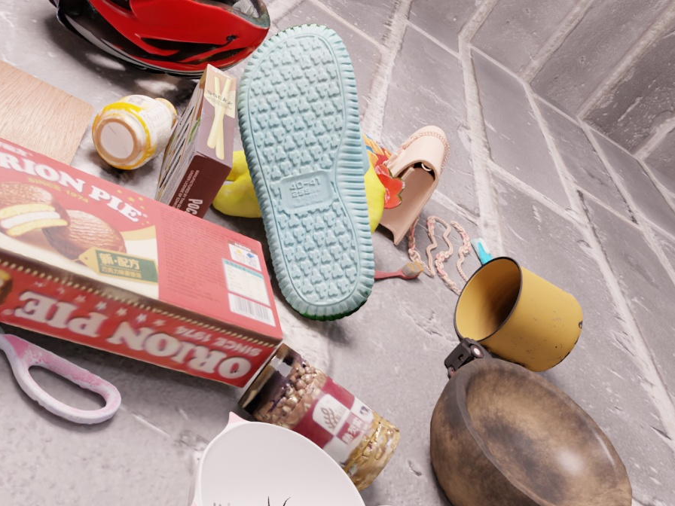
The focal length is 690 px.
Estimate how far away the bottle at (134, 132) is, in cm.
67.1
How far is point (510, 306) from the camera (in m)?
0.70
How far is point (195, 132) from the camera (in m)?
0.62
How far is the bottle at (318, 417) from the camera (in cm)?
49.4
